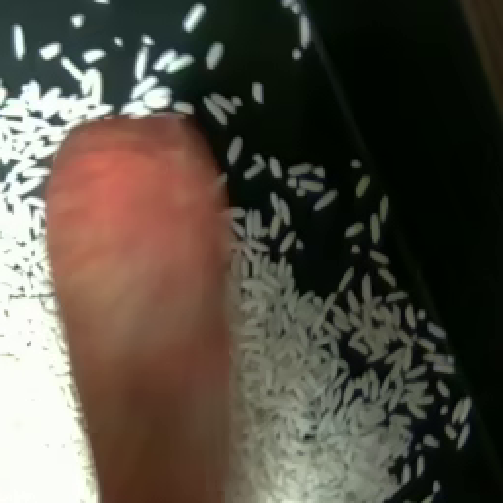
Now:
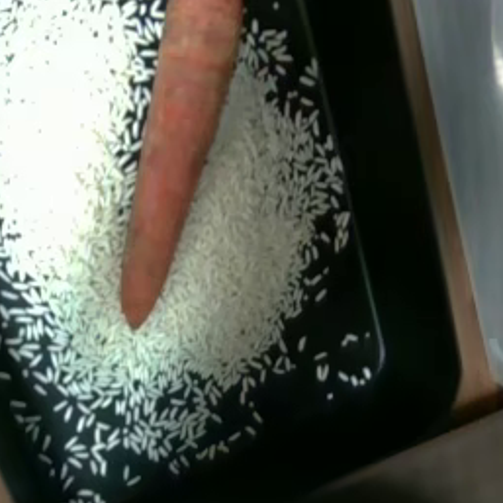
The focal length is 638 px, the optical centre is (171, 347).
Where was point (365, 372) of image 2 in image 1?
out of view
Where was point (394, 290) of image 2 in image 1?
out of view
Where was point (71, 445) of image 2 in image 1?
out of view
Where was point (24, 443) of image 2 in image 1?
out of view
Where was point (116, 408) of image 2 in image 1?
out of view
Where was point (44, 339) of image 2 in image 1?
out of view
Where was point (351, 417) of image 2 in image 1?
out of view
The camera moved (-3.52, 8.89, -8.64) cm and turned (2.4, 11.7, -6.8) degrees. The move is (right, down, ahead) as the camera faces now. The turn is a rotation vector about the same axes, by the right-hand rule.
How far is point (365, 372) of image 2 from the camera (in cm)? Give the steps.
Match in image 1: out of view, so can't triangulate
Estimated depth ≈ 30.1 cm
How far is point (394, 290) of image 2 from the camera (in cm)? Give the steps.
Match in image 1: out of view, so can't triangulate
Estimated depth ≈ 28.1 cm
